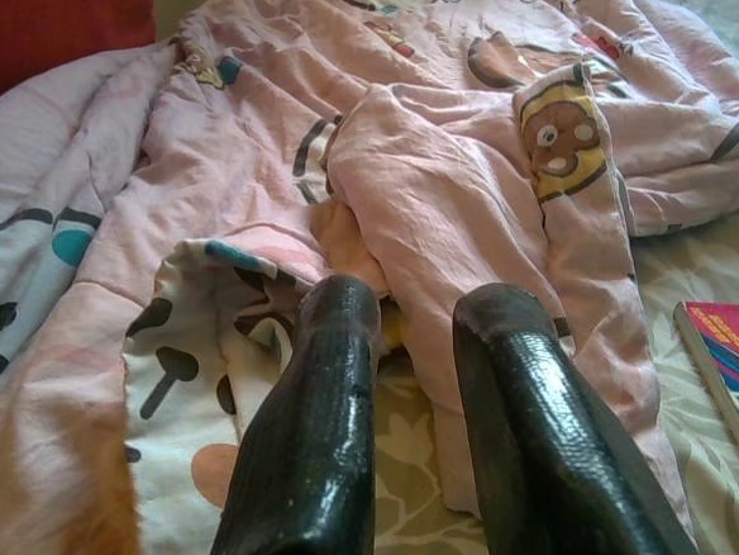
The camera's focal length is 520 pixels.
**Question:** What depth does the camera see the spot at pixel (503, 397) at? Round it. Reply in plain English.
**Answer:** That's 0.07 m.

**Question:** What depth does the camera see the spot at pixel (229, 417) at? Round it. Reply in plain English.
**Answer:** That's 0.22 m.

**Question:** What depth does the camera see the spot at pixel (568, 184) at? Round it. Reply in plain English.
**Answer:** That's 0.28 m.

